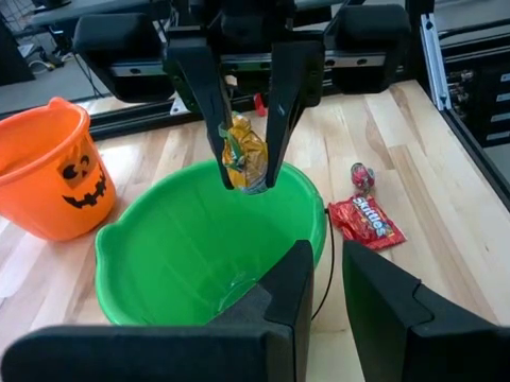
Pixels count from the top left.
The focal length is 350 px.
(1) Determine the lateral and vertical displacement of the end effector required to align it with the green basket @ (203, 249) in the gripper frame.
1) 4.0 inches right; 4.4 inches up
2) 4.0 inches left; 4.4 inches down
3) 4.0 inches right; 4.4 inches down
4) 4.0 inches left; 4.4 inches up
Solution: 2
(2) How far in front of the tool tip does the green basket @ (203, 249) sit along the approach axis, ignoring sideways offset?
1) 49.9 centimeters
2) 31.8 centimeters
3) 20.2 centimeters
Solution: 3
